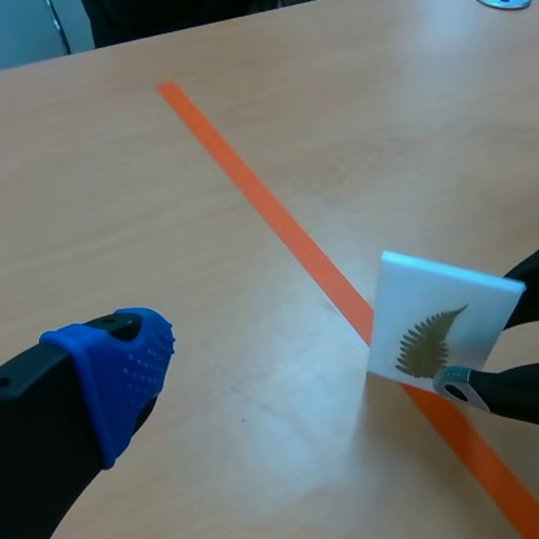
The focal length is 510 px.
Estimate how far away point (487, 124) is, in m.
0.47
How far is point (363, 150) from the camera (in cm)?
43.8
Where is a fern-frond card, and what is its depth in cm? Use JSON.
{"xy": [440, 316], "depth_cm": 24.5}
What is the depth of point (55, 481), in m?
0.08
